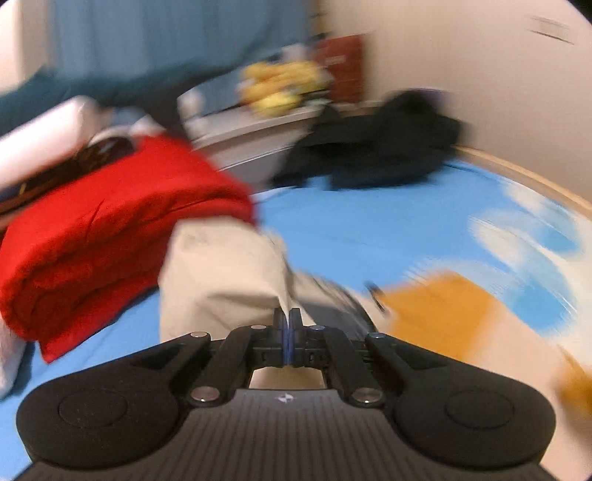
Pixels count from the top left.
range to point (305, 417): 2.1 in
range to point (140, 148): 17.3 in
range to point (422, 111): 28.5 in
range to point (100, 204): 12.7 in
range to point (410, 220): 22.6 in
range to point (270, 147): 41.3 in
